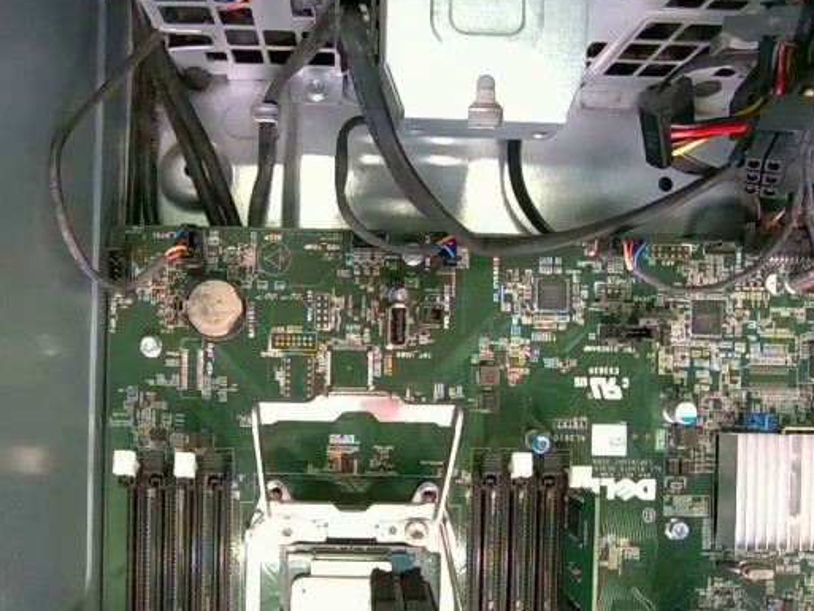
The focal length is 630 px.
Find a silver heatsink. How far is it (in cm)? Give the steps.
Location: (786, 486)
Endpoints: (787, 435), (787, 551)
Apparent span = 551 − 435 = 116 px
True span ≈ 4.2 cm
Depth = focal length × true span ÷ apparent span = 630 × 4.2 ÷ 116 = 22.8 cm
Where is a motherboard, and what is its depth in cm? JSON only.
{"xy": [610, 462], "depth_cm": 23.7}
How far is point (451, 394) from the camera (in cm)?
23.3
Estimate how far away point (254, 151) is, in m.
0.25
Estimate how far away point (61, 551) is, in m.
0.20
